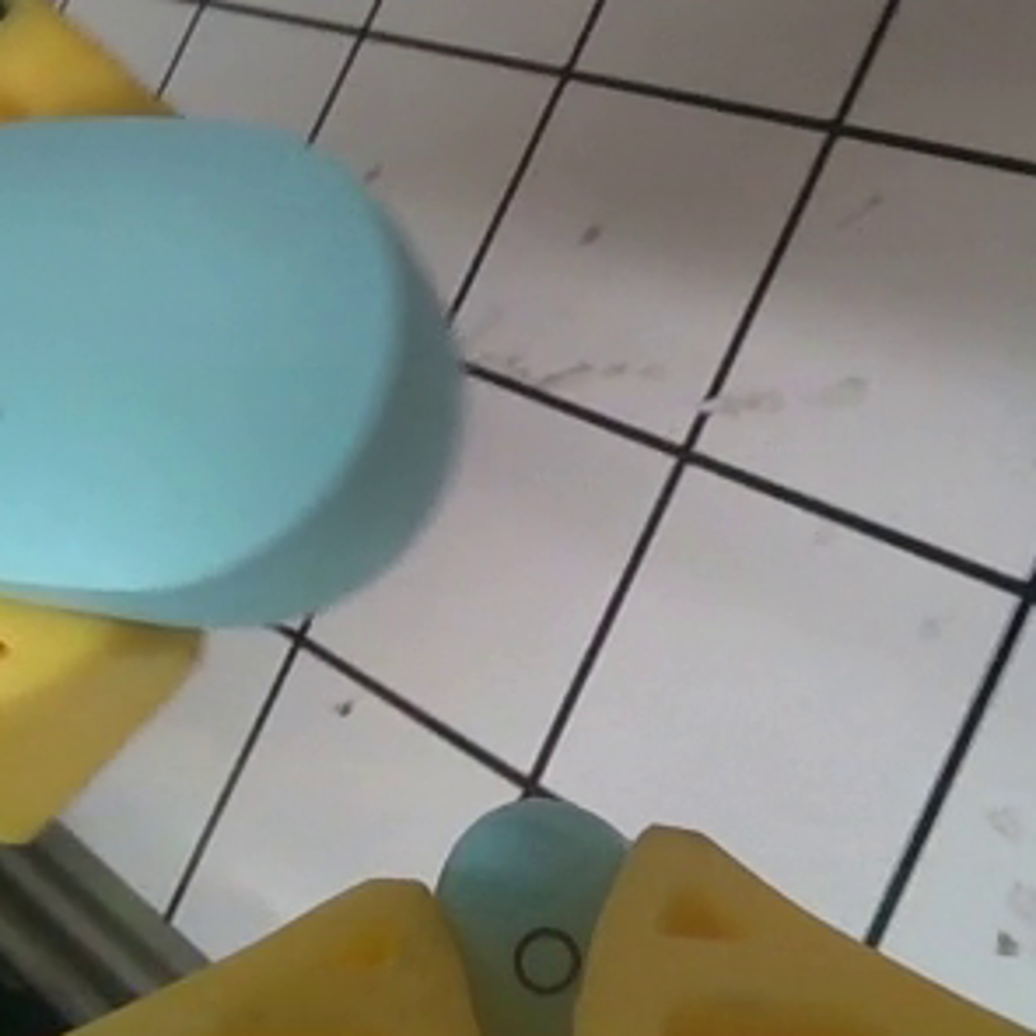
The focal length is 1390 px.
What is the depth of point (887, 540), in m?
0.342
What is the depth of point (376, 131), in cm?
48.9
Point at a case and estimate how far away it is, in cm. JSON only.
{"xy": [110, 372], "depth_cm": 10.4}
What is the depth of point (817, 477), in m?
0.357
